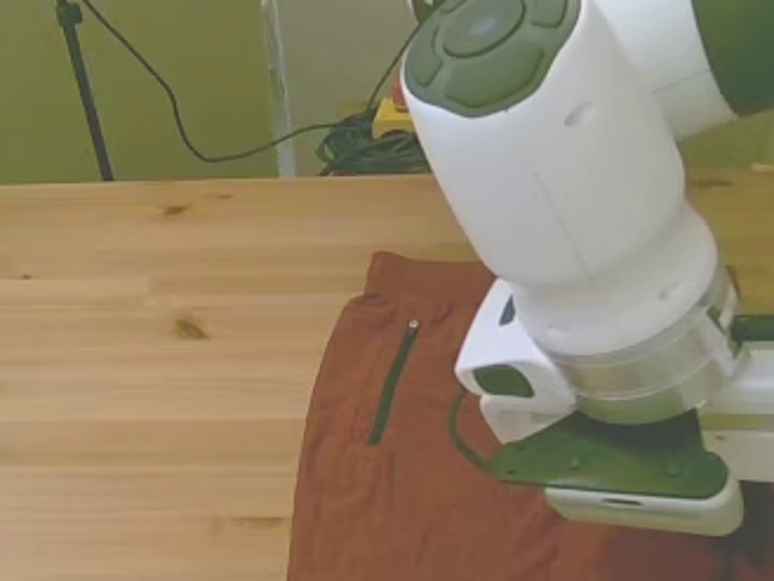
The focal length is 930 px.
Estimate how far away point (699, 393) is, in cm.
38.2
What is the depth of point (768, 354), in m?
0.39
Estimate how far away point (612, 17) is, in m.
0.38
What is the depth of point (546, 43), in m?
0.31
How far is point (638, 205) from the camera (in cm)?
33.3
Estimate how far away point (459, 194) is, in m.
0.34
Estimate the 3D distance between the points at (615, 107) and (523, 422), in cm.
21.0
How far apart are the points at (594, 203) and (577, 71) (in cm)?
4.7
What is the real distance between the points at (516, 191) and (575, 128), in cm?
3.0
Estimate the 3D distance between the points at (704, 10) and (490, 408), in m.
0.21
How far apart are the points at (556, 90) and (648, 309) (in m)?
0.10
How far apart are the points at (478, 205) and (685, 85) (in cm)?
11.4
